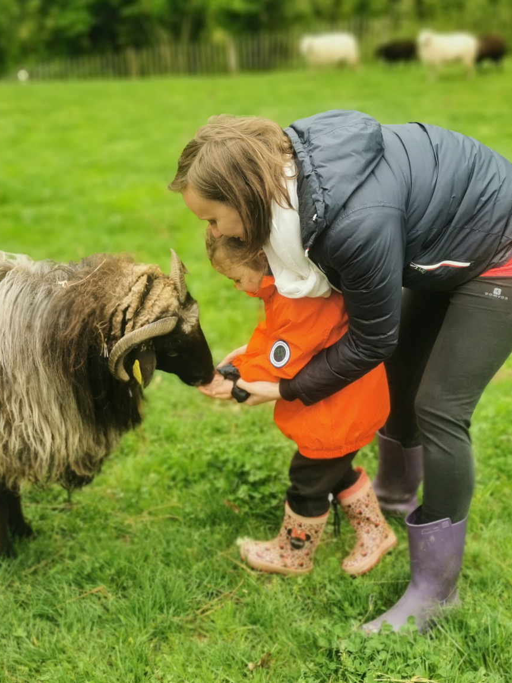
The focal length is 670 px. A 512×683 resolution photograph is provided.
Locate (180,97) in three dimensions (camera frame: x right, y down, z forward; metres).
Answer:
(-1.97, -6.33, 17.32)

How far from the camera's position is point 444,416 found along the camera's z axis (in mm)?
2563

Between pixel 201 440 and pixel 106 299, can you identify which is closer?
pixel 106 299

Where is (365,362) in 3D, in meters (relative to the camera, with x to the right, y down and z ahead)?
(0.40, 0.08, 2.44)

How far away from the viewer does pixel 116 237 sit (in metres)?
7.50

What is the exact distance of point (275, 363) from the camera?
262 centimetres

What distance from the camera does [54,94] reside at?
17793 mm

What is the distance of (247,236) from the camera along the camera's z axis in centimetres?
231

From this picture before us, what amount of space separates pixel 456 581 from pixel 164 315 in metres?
1.69

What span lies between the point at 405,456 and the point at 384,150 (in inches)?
70.1

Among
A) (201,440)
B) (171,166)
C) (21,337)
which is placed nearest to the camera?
(21,337)

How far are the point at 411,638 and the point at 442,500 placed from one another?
1.83 ft

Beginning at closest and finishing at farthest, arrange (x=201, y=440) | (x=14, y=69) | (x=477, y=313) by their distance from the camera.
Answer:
(x=477, y=313), (x=201, y=440), (x=14, y=69)

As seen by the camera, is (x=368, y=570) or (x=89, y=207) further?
(x=89, y=207)

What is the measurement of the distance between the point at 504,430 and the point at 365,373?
2.03 meters

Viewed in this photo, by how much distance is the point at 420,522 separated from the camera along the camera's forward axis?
2.84 metres

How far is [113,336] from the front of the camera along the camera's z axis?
2.81m

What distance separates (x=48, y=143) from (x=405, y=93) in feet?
30.2

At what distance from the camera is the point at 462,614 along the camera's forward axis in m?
2.83

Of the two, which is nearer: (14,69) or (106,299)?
(106,299)

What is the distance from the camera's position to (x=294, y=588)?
3101mm

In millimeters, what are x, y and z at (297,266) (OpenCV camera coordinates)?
(146, -264, 2324)

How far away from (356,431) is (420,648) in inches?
34.1
